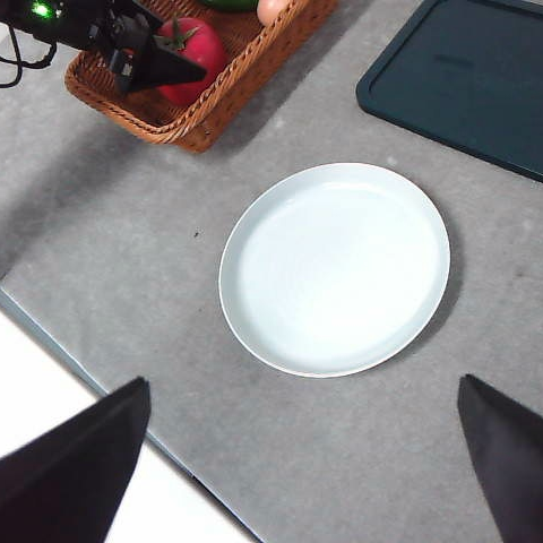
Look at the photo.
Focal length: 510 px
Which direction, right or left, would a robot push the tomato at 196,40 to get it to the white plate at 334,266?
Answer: Right
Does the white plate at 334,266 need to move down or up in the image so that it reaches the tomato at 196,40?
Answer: Up
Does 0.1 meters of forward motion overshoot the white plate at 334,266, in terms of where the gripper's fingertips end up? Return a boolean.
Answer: False
